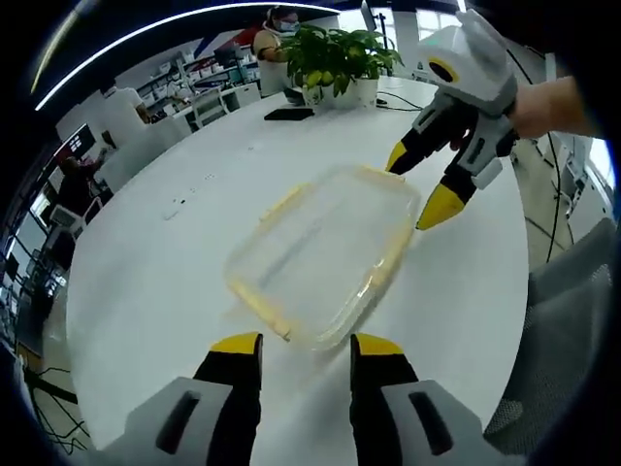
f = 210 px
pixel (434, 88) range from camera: 35.3 in.
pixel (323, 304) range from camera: 7.6 in.
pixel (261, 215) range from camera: 11.4 in.
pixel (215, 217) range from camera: 12.0 in.
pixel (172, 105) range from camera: 122.1 in.
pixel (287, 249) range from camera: 9.5 in.
